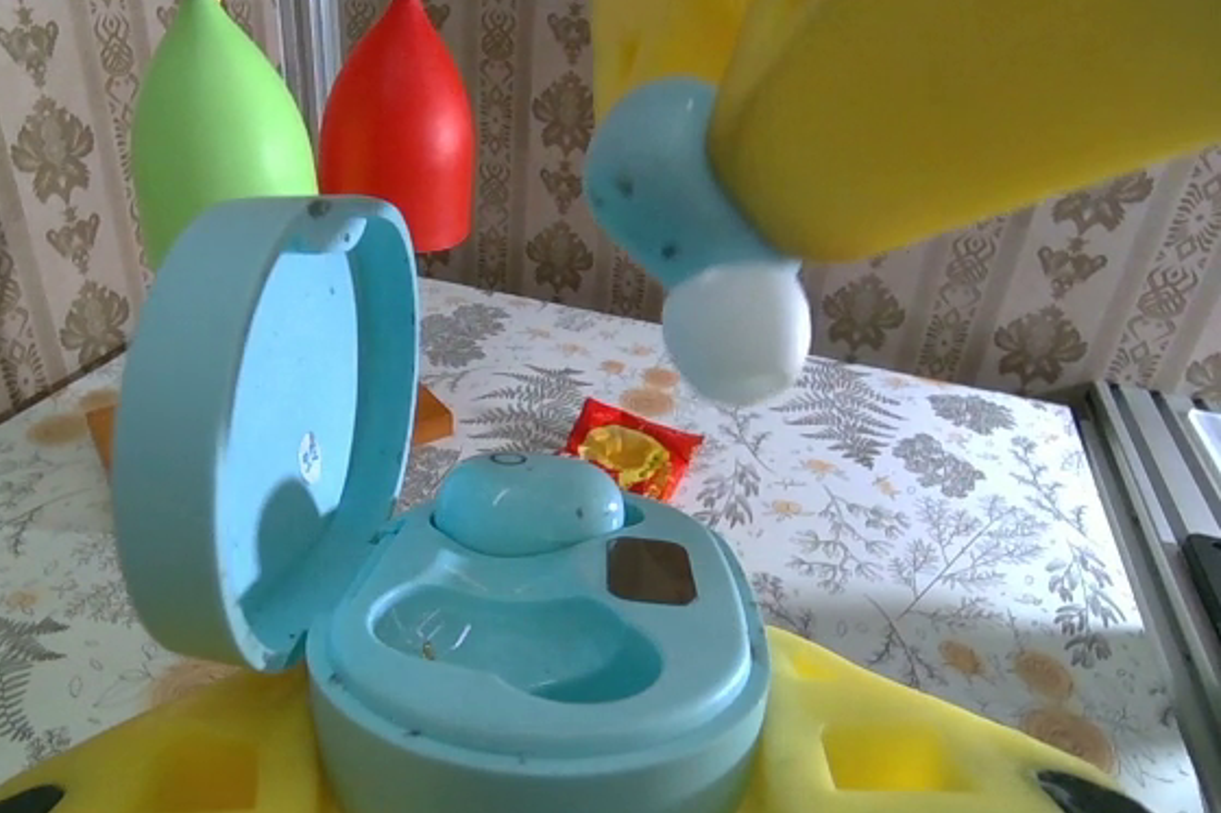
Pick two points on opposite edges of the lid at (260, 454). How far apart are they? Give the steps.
Physical span ~ 3.6 cm
Edges: (234, 664), (293, 199)
Apparent span = sqrt((293 - 234)**2 + (664 - 199)**2) = 469 px
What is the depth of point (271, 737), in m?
0.066
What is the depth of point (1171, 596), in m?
0.475
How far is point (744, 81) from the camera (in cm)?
6.2
